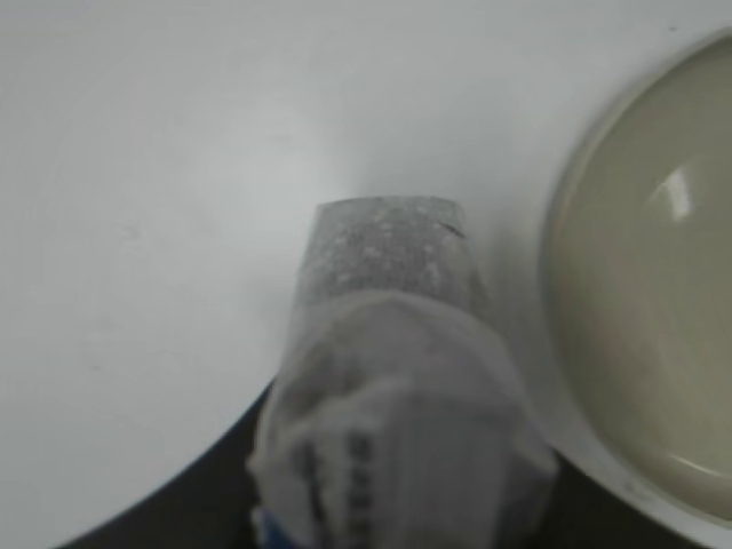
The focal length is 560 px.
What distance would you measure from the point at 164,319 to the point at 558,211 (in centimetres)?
17.7

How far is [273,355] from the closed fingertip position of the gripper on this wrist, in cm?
13.9

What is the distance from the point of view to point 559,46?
0.232 m

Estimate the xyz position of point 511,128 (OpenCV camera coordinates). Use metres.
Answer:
(0.060, -0.055, 0.237)

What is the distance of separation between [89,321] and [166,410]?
0.052m

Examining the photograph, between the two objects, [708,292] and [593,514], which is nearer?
[593,514]

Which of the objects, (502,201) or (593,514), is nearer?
(593,514)

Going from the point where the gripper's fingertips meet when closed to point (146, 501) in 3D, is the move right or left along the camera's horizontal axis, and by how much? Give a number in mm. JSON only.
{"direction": "left", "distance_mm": 30}

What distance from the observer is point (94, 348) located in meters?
0.255

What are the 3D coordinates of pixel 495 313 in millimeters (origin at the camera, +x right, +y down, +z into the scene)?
(55, 24, 243)

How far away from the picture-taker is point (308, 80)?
9.43 inches

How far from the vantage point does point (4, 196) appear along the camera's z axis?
0.250 metres

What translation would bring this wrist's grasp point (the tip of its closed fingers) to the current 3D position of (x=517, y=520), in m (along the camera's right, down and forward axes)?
(0.015, -0.001, -0.052)

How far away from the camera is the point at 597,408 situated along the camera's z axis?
9.20 inches

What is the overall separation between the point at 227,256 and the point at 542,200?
0.139 meters

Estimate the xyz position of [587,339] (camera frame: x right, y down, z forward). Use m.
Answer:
(0.089, 0.033, 0.232)

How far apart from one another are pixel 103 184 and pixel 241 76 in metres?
0.077

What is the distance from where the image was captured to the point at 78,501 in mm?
262

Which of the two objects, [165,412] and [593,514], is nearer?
[593,514]

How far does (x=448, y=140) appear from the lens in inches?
9.40

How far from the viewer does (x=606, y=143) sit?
0.224 metres

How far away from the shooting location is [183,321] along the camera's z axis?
0.251m

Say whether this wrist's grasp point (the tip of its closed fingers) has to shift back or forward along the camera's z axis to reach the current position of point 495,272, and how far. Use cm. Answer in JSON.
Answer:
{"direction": "forward", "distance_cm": 12.2}

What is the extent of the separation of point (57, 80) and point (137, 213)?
0.066m

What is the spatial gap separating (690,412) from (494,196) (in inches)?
4.63
